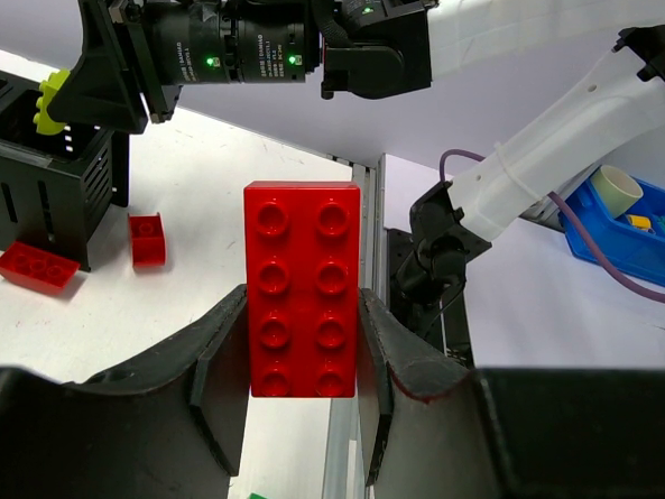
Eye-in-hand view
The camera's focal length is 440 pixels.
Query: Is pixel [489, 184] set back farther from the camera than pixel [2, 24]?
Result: No.
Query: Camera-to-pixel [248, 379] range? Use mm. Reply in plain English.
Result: Around 131 mm.
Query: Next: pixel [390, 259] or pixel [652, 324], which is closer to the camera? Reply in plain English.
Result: Looks like pixel [390, 259].
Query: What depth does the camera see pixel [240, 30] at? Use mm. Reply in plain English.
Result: Around 295 mm.
